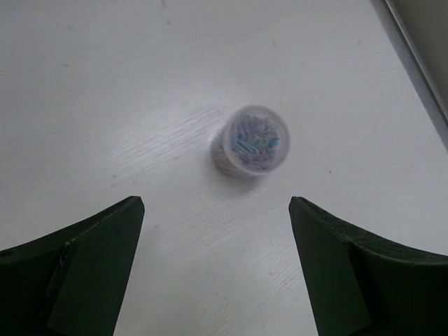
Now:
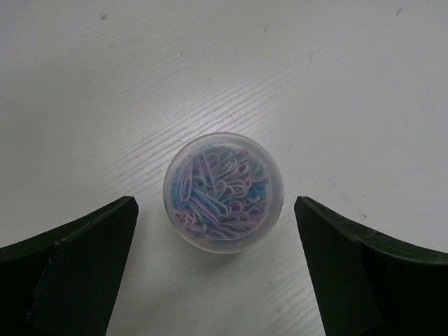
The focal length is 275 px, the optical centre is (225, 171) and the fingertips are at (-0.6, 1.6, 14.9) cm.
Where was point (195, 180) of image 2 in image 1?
[238, 133]
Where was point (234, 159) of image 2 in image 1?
[262, 123]
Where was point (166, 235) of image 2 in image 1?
[209, 172]
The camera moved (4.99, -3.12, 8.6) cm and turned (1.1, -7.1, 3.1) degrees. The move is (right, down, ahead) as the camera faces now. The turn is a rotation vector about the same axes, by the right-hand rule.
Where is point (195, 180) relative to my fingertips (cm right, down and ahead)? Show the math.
Same point in image 1: (238, 133)
Lens distortion: small
With the camera's turn undone = (238, 133) rotated by (-1.1, 7.1, -3.1) degrees = (270, 136)
Disparity in x = 270 − 195 = 75 px
Pixels from centre = 270 − 225 = 45 px
Depth = (focal length × move right − pixels from centre × move ahead) / disparity = (275 × 4.99 − 45 × 8.6) / 75 = (1372.25 − 387) / 75 = 985.25 / 75 = 13.1 cm
Right of the camera = (x − centre x) × depth / focal length = (195 − 225) × 13.1 / 275 = -1.4 cm
Down from the camera = (y − centre y) × depth / focal length = (180 − 171) × 13.1 / 275 = 0.4 cm
From the fingertips = (right, down, depth) − fingertips = (-1.4, 0.4, 13.1) − (-0.6, 1.6, 14.9) = (-0.8, -1.2, -1.8) cm
Between the fingers? no
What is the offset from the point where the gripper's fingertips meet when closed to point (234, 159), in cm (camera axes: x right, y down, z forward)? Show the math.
Same point in image 1: (262, 123)
Lens distortion: small
With the camera's turn undone = (262, 123) rotated by (-1.1, 7.1, -3.1) degrees = (295, 124)
Disparity in x = 295 − 234 = 61 px
Pixels from centre = 295 − 225 = 70 px
Depth = (focal length × move right − pixels from centre × move ahead) / disparity = (275 × 4.99 − 70 × 8.6) / 61 = (1372.25 − 602) / 61 = 770.25 / 61 = 12.6 cm
Right of the camera = (x − centre x) × depth / focal length = (234 − 225) × 12.6 / 275 = 0.4 cm
Down from the camera = (y − centre y) × depth / focal length = (159 − 171) × 12.6 / 275 = -0.5 cm
From the fingertips = (right, down, depth) − fingertips = (0.4, -0.5, 12.6) − (-0.6, 1.6, 14.9) = (1.0, -2.1, -2.3) cm
Between the fingers? no
